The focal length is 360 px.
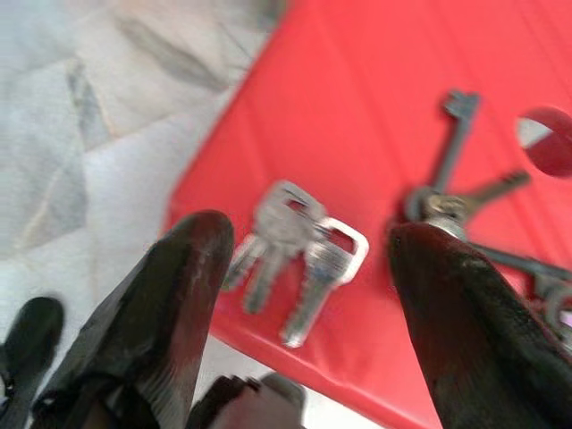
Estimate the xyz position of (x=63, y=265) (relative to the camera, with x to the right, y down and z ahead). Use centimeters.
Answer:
(-34.9, 9.1, 55.5)

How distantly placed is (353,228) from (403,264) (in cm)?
4.0

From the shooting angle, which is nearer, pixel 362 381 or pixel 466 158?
pixel 362 381

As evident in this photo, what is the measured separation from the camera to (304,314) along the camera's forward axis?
0.127 metres

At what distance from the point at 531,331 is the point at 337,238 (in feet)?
0.264

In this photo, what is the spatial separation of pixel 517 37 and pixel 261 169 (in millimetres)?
133

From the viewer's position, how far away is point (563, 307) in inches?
5.09

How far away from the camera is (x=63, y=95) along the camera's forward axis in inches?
25.34

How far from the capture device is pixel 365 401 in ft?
0.396

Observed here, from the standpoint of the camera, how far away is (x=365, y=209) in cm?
13.7

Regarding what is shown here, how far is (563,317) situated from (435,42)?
12.2 centimetres

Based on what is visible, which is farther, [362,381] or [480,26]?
[480,26]

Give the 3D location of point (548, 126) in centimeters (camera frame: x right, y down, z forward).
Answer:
(11.5, -3.5, 15.7)

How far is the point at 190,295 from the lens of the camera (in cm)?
6.6

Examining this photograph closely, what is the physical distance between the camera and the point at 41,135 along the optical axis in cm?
62.1

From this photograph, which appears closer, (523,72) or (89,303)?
(523,72)

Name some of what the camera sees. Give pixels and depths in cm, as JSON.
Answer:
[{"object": "keys", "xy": [311, 248], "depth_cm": 13.3}]

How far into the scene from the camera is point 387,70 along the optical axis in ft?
0.503
